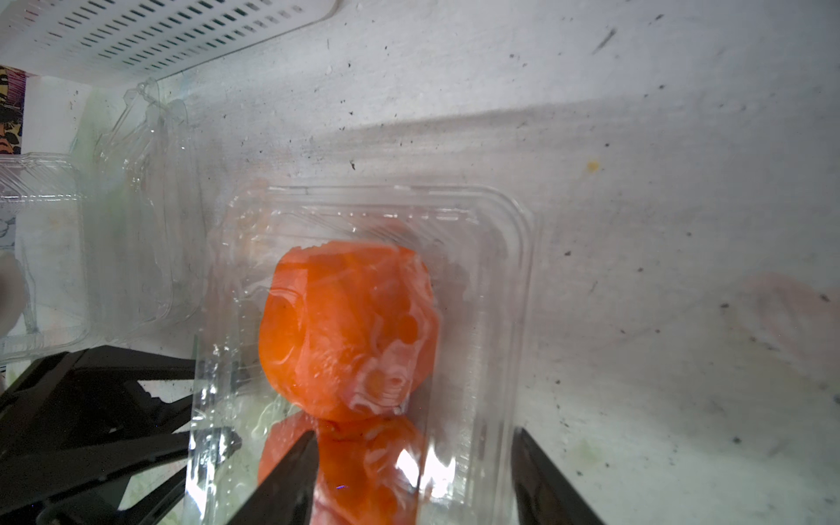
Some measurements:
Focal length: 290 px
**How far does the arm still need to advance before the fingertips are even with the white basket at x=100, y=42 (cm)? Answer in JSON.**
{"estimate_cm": 19.9}

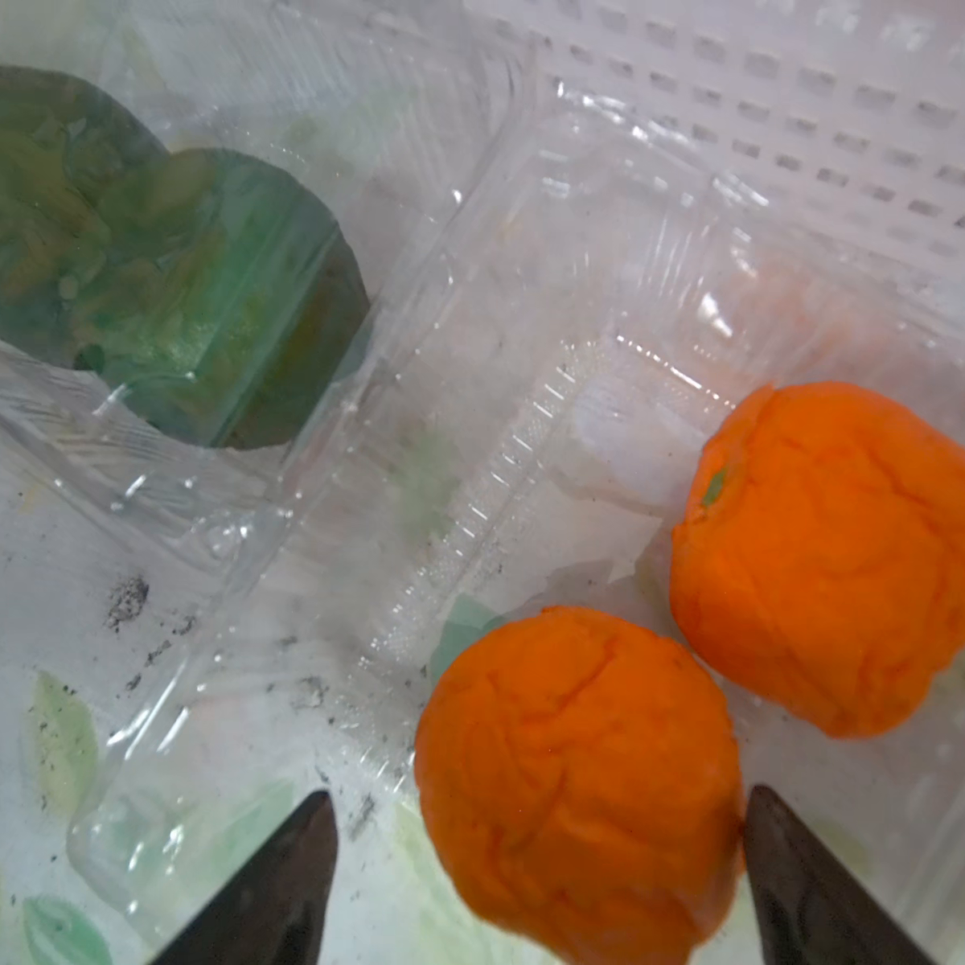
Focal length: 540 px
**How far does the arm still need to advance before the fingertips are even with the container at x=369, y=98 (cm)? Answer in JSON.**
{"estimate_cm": 16.7}

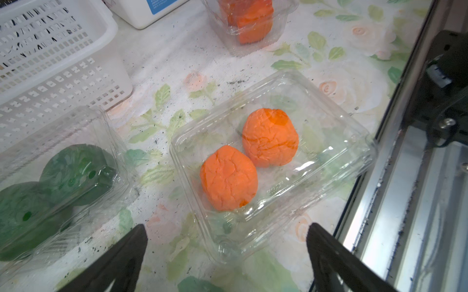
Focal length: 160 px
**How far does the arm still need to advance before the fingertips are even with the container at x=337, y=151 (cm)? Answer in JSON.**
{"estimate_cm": 11.6}

